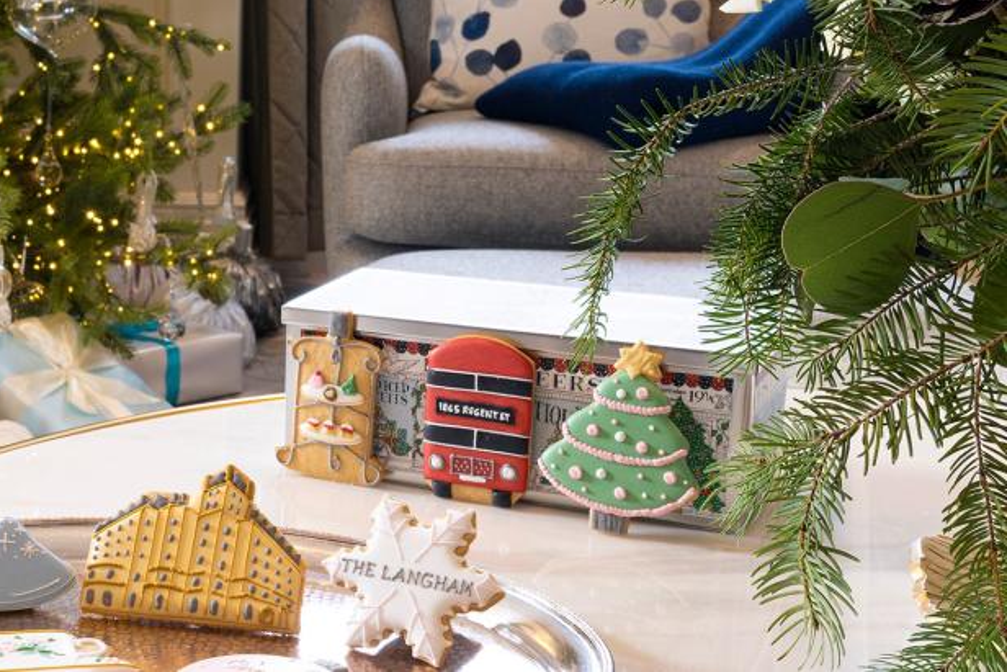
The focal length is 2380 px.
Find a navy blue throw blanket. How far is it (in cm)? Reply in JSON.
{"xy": [641, 82], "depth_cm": 321.7}
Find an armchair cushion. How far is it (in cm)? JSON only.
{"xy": [519, 187], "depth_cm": 319.4}
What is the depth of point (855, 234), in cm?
142.7
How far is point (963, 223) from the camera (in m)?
1.429
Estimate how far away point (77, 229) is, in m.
3.243
